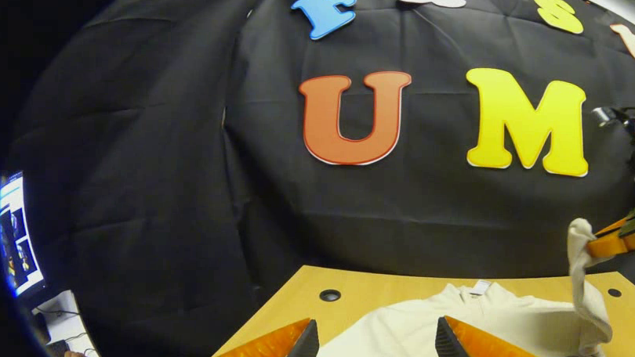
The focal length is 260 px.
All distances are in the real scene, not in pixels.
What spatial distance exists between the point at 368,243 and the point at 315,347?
0.56 metres

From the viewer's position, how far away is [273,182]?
28.37 inches

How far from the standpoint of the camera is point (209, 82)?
693mm

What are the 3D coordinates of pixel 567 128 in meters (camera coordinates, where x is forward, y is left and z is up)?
(0.382, -0.597, 0.187)

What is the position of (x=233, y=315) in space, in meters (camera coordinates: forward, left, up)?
(0.699, 0.320, -0.495)

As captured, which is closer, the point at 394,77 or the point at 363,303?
the point at 363,303

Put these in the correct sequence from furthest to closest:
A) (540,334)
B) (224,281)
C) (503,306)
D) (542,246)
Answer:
(224,281), (542,246), (503,306), (540,334)

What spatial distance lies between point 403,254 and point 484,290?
244 millimetres

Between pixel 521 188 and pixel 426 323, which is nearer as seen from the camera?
pixel 426 323

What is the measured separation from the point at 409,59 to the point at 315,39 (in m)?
0.30

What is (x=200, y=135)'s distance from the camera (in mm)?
688

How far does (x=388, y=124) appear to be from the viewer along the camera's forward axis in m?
0.60

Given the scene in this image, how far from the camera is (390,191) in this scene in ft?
1.99

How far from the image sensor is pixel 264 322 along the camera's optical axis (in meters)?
0.43

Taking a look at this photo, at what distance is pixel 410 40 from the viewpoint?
0.56 m

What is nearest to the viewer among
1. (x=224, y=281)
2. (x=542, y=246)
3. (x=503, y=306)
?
(x=503, y=306)

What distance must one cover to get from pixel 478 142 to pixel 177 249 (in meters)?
0.87

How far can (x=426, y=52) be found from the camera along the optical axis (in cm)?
54.7

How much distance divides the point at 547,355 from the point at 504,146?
20.69 inches

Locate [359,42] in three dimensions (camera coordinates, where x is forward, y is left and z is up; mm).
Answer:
(622, -87, 451)

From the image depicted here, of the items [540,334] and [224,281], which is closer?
[540,334]

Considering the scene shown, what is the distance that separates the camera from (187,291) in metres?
0.63

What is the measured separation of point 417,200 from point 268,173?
1.379 feet
